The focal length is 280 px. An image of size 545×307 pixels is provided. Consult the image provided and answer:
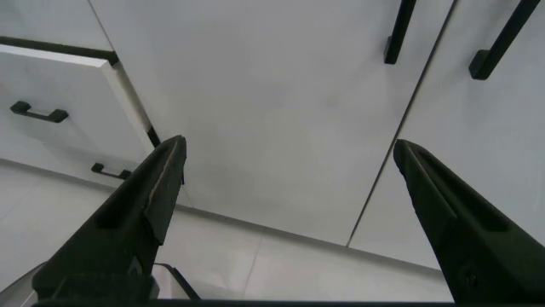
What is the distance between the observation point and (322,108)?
1.181ft

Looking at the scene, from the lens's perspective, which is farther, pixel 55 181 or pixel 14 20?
pixel 55 181

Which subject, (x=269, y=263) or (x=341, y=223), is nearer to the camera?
(x=341, y=223)

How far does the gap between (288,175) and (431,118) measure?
0.780 ft

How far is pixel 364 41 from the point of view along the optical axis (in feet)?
0.93

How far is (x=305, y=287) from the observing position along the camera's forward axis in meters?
0.65

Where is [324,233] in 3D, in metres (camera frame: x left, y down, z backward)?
(-0.110, 0.171, -0.586)

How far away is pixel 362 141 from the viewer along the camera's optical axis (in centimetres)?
38.0

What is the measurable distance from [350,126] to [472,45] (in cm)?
15.2

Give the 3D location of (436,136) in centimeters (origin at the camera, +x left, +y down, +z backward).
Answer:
(-20.1, -2.0, -33.9)

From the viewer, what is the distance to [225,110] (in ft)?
1.36

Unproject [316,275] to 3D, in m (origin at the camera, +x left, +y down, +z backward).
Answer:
(-0.106, 0.297, -0.668)

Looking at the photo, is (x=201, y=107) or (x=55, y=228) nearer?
(x=201, y=107)

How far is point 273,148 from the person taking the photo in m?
0.44

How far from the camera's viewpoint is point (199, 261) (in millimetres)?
713

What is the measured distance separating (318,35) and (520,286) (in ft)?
0.92

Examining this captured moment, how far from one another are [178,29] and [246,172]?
26.5 centimetres

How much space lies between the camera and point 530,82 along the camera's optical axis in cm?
26.7

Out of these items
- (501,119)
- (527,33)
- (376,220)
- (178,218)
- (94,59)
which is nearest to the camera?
(527,33)

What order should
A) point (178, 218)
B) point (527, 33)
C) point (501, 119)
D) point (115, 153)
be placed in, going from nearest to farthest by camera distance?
point (527, 33), point (501, 119), point (115, 153), point (178, 218)

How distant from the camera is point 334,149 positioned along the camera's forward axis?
1.332 ft

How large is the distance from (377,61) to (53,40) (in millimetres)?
467

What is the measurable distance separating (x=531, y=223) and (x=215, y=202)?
55.7cm
